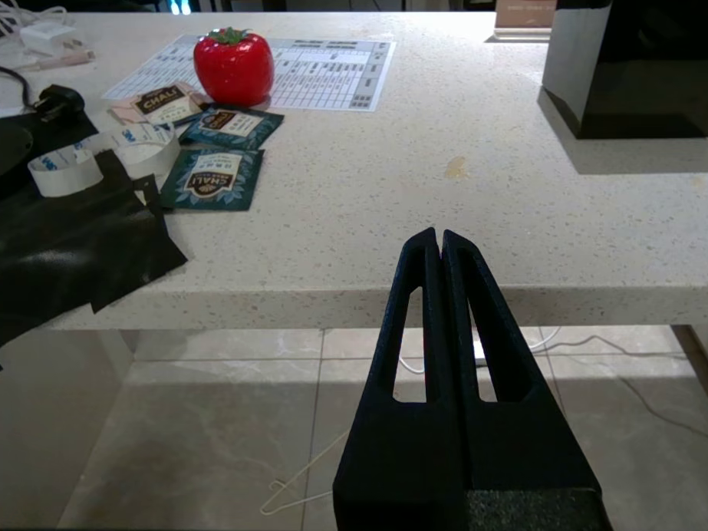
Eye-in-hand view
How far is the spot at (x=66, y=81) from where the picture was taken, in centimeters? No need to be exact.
About 59 cm from the camera.
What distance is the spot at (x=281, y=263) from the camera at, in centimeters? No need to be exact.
That's 34 cm.
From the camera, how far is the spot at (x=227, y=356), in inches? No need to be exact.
About 59 in.
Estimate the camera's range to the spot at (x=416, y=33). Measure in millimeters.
Its depth is about 701 mm.
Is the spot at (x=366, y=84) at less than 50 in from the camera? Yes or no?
yes
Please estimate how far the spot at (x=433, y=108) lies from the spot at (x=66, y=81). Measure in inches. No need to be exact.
Around 16 in, point to point.
